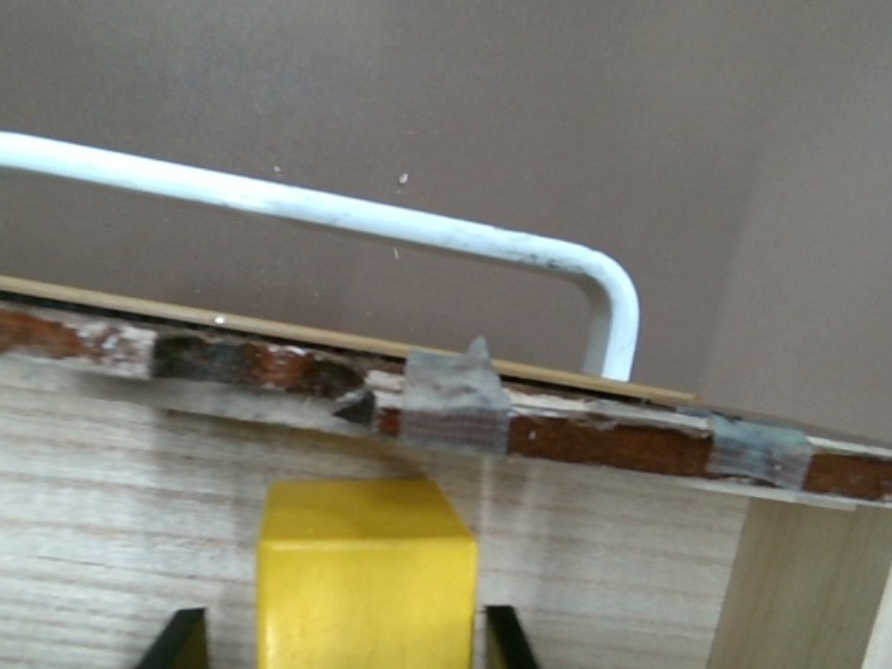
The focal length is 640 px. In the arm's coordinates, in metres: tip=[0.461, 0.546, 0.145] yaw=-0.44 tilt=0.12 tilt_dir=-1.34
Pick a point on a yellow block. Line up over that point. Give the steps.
Yellow block: at (365, 610)
Going straight down, the gripper lands at: (346, 631)
Offset right in the picture: about 0.004 m
Offset up in the picture: about 0.020 m
Picture right, in the arm's axes = (cos(yaw), sin(yaw)) = (cos(-0.44), sin(-0.44)) = (0.905, -0.426)
Picture up, in the arm's axes = (-sin(yaw), cos(yaw)) = (0.426, 0.905)
Move = offset right * picture right + offset up * picture up = 0.004 * (0.905, -0.426) + 0.020 * (0.426, 0.905) = (0.012, 0.016) m
Target = tip + move = (0.461, 0.546) + (0.012, 0.016) = (0.473, 0.562) m
Length of the move = sqrt(0.012^2 + 0.016^2) = 0.02000 m
Lined up already (within 0.02 m)? 0.02000 >= 0.02, so no
